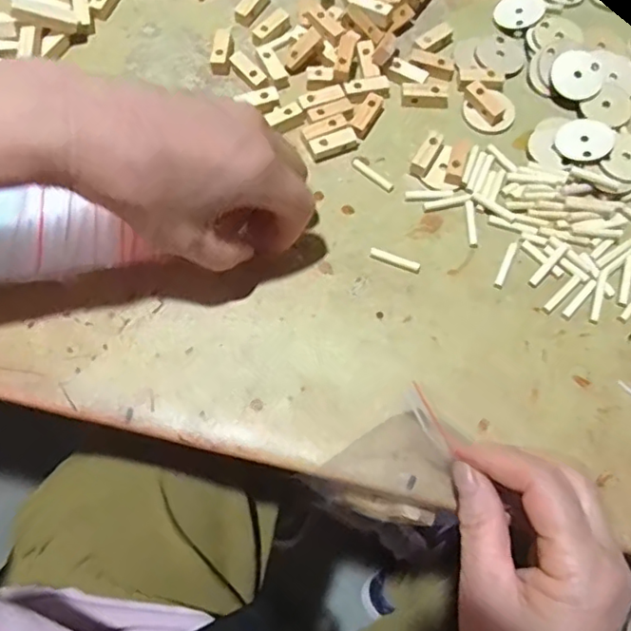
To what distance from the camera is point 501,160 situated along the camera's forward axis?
37.6cm

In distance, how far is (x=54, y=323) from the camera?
13.25 inches

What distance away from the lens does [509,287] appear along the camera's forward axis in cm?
34.7

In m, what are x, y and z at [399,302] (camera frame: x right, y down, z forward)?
(0.050, -0.008, 0.345)

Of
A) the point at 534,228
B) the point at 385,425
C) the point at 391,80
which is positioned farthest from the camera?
the point at 391,80

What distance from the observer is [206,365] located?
32.7 cm

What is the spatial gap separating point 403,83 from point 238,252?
0.581ft

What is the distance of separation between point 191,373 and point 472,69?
273mm

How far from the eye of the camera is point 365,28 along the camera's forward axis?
40.2 centimetres

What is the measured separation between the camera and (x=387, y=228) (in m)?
0.363

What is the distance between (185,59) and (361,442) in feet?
0.953

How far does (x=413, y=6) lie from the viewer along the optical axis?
0.416m

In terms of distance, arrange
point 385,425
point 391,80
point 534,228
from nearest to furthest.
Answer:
point 385,425 → point 534,228 → point 391,80

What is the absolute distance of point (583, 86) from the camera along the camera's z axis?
38.6 cm

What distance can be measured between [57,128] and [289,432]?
0.183 m

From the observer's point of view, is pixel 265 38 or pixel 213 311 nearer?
pixel 213 311

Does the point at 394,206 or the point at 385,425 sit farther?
the point at 394,206

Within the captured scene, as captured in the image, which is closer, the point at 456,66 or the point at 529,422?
the point at 529,422

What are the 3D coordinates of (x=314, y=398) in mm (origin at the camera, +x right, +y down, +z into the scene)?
(-1, 46, 322)

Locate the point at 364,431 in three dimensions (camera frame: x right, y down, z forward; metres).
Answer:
(0.026, 0.062, 0.314)

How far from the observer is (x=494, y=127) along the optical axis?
38.7 cm

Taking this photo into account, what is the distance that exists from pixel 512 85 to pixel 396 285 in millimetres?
171
